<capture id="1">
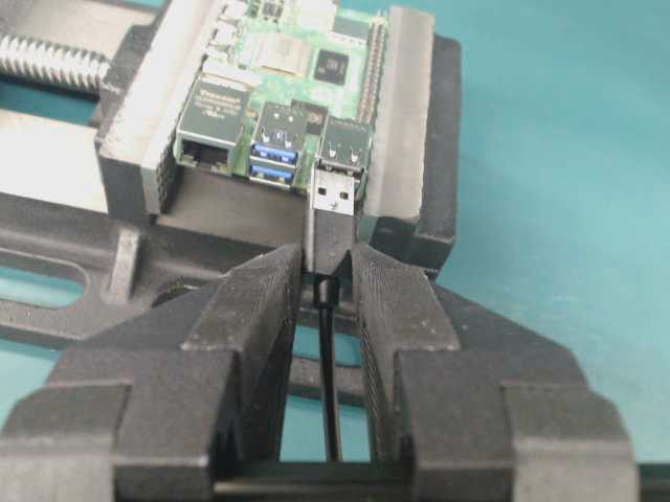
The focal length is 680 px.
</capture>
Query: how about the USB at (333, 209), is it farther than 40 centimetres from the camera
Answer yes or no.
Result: No.
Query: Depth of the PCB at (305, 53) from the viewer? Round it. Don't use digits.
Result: Twenty-three centimetres.
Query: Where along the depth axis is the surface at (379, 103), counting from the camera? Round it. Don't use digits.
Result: Twenty-three centimetres.
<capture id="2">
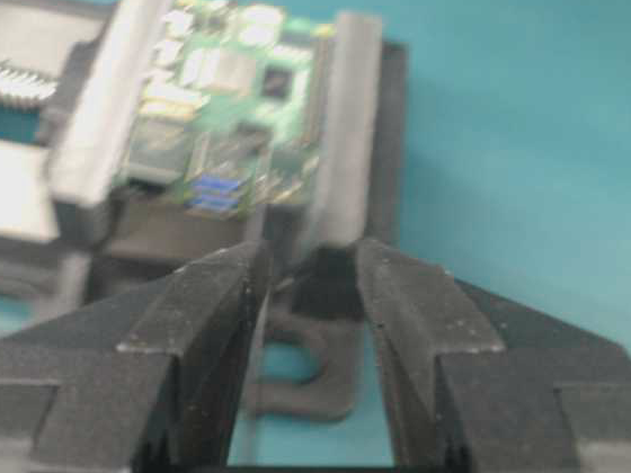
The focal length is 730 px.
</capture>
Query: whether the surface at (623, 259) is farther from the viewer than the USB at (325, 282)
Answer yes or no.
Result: Yes.
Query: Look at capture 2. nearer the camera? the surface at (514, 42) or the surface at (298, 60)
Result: The surface at (298, 60).
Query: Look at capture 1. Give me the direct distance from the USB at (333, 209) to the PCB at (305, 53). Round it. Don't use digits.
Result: Eight centimetres.
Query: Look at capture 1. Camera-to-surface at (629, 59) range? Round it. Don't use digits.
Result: Thirty-six centimetres.
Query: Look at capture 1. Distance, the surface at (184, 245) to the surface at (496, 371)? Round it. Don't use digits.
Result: Sixteen centimetres.
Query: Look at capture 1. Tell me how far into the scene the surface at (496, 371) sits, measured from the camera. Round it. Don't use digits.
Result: Eight centimetres.
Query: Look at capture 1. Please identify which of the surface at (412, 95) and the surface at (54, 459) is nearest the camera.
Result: The surface at (54, 459).
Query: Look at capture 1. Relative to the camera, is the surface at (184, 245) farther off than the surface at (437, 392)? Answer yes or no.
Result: Yes.
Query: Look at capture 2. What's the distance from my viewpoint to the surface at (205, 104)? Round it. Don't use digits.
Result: Twenty-four centimetres.
